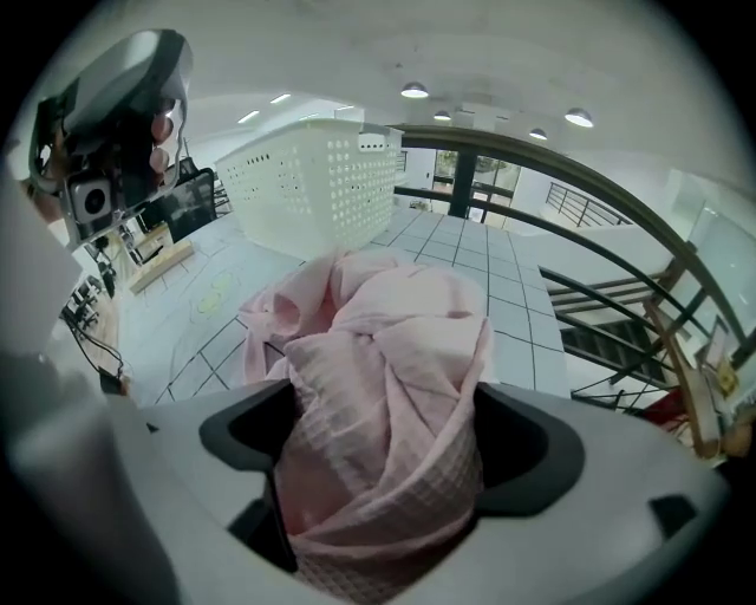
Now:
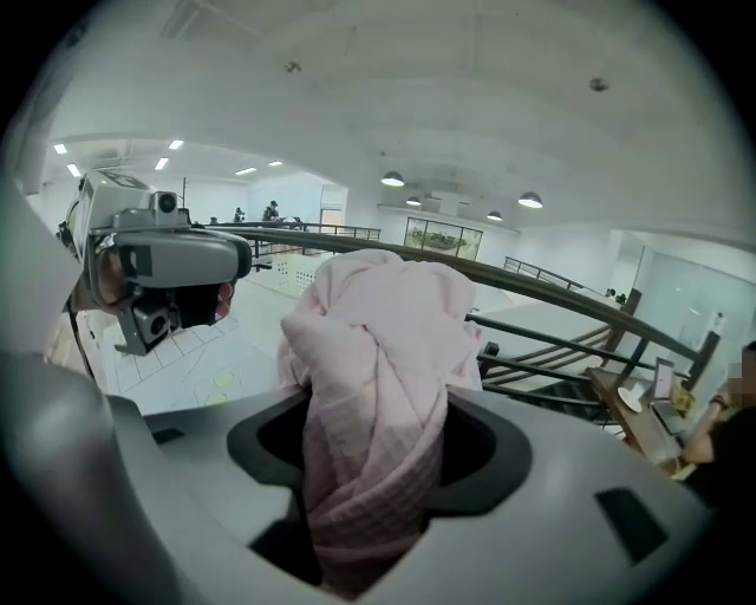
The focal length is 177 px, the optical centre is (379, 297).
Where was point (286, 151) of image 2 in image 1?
[287, 81]
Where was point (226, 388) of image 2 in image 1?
[221, 287]
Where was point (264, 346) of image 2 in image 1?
[265, 239]
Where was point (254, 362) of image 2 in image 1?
[256, 258]
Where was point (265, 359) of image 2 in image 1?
[267, 254]
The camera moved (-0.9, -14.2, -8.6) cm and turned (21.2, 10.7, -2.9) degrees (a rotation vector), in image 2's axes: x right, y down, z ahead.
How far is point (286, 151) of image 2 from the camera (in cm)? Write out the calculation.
In image 1: (287, 81)
Lens distortion: too large to triangulate
Depth: about 249.6 cm
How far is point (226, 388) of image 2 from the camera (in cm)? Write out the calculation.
In image 1: (221, 287)
Lens distortion: too large to triangulate
Depth: about 28.6 cm
